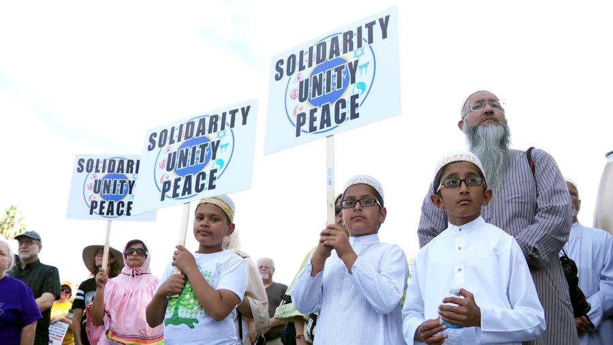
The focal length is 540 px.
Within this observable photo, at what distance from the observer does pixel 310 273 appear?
322 cm

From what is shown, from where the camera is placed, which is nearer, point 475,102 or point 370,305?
point 370,305

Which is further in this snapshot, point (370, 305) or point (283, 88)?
point (283, 88)

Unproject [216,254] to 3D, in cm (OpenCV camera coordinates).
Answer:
(-66, 60, 395)

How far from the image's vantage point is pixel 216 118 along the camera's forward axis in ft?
15.5

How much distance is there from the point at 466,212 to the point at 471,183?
157mm

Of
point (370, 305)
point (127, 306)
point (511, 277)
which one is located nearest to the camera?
point (511, 277)

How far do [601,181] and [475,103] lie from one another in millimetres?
2065

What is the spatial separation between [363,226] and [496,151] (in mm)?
974

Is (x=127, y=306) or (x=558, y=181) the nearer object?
(x=558, y=181)

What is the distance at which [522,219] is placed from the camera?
3.17 meters

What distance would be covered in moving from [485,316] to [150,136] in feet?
12.0

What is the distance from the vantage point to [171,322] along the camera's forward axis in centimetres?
362

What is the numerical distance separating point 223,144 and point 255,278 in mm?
1210

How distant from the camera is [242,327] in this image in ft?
13.7

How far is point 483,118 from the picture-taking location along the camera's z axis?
3.67 m

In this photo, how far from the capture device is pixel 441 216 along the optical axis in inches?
136

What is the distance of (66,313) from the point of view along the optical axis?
8500 mm

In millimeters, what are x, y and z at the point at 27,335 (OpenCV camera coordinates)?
(-2606, 1518, 5062)

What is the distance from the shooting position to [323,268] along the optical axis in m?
3.27

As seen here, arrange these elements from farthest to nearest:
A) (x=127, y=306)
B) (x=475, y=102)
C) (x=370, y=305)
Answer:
(x=127, y=306) > (x=475, y=102) > (x=370, y=305)

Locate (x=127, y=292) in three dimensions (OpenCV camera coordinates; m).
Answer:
(-1.92, 1.28, 5.80)

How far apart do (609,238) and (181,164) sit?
3627 millimetres
